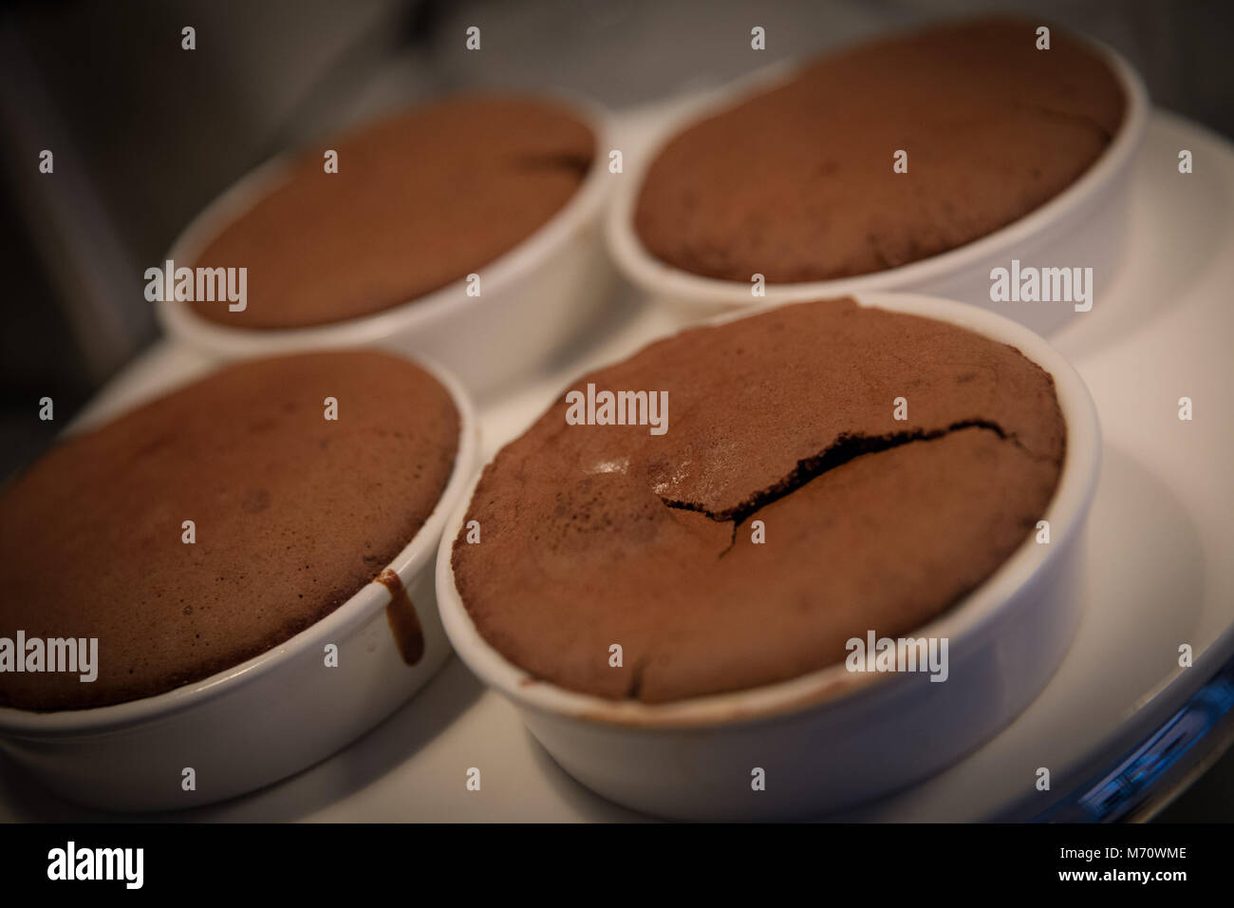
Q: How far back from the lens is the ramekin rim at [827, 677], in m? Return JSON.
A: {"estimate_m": 0.248}
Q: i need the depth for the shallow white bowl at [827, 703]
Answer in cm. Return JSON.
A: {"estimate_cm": 24.7}
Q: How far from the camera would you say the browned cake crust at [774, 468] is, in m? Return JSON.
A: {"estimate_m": 0.282}
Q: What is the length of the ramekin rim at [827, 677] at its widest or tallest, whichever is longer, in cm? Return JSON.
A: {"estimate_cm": 10.0}
